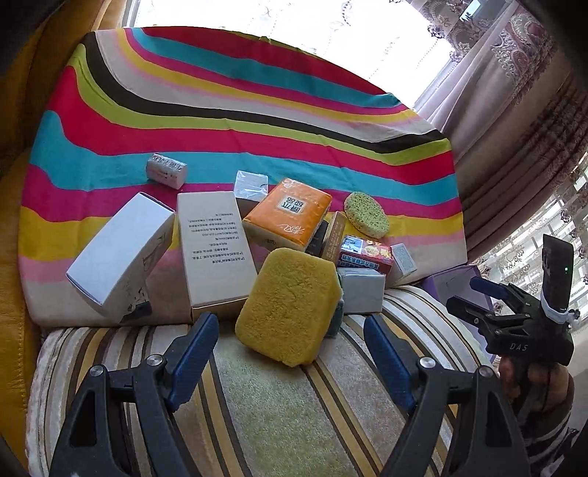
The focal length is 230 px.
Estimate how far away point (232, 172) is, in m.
0.263
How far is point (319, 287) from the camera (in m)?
0.125
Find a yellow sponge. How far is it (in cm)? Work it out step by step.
Location: (289, 306)
Edge pixels: (268, 357), (312, 255)
Apparent size = √((312 - 268)² + (357 - 255)²) = 111 px
Physical size ≈ 6.4 cm
Distance from the camera = focal length · physical size / apparent size = 230 · 6.4 / 111 = 13.3 cm
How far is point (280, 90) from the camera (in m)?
0.466
